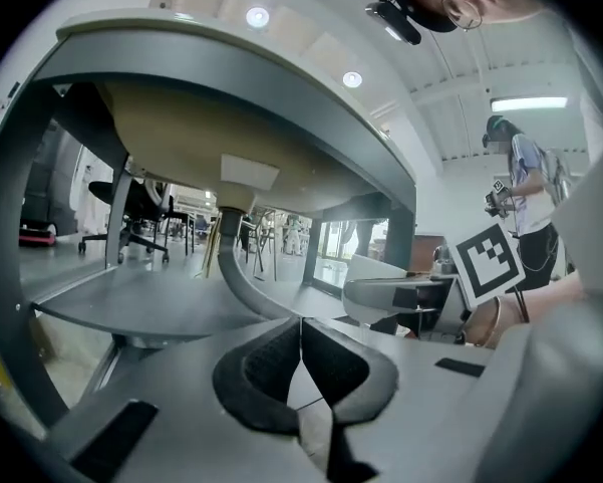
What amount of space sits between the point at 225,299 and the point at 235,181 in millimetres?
231

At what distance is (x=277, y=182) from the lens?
9.20 inches

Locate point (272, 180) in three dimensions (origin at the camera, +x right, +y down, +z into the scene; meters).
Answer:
(-0.045, -0.096, 0.224)

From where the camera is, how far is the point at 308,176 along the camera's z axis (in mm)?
231

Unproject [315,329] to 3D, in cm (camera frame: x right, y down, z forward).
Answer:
(0.9, 5.5, 8.6)

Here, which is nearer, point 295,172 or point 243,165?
point 243,165

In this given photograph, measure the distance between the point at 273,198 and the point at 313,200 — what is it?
8.3cm

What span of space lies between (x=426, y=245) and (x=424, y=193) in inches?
116.59

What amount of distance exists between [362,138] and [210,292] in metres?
0.40

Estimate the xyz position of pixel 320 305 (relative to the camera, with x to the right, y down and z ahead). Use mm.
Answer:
(47, 157, 351)

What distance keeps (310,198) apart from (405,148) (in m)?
4.52

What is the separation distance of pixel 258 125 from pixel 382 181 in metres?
0.20

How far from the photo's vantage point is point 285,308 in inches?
8.62

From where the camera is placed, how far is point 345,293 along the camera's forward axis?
0.17m

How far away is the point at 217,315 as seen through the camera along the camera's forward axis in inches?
8.30

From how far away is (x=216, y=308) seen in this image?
233 millimetres

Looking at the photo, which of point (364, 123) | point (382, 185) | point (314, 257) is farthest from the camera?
point (314, 257)

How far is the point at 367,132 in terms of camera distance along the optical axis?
0.18m

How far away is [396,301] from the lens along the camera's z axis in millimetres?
130

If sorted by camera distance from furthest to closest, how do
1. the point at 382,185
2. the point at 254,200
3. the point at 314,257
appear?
the point at 314,257 > the point at 254,200 > the point at 382,185

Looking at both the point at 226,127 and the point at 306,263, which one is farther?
the point at 306,263

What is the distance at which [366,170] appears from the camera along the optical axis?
19.0cm
